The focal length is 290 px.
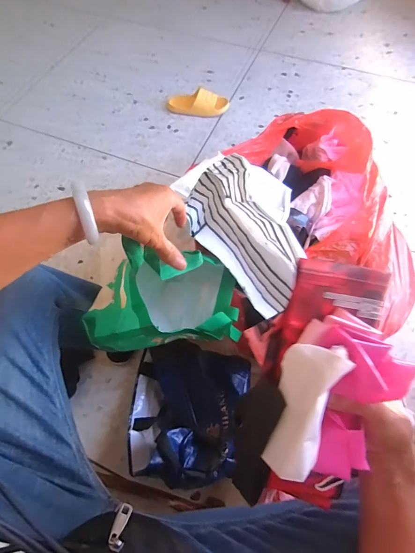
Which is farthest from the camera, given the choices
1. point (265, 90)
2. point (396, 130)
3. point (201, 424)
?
point (265, 90)

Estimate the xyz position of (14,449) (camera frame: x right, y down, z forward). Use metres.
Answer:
(-0.240, 0.215, 0.363)

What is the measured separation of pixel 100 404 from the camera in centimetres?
77.1

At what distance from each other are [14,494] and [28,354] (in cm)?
15.9

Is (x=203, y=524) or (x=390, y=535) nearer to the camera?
(x=390, y=535)

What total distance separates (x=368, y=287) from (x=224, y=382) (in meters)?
0.466

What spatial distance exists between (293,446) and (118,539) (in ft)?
0.610

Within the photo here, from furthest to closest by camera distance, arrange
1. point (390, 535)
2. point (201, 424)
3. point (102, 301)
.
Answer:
point (201, 424) > point (102, 301) > point (390, 535)

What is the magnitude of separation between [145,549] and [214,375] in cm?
42.8

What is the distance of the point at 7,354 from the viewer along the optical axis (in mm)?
387

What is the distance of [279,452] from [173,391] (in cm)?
51.5

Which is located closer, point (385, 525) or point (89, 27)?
point (385, 525)

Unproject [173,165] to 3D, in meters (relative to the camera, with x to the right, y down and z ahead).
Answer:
(-0.136, -0.440, 1.157)

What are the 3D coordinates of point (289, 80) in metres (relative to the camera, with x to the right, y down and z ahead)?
(0.375, -0.902, 1.344)

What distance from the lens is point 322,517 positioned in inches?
13.39

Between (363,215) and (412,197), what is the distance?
1.530 ft

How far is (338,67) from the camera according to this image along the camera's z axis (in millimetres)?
1401

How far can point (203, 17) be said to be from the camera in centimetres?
161.2

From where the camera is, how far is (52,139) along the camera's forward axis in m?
1.176

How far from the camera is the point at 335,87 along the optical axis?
1.318 metres

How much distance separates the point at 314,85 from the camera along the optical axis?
1328 millimetres

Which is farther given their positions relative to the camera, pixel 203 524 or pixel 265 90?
pixel 265 90

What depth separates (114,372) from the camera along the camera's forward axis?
80.2 cm
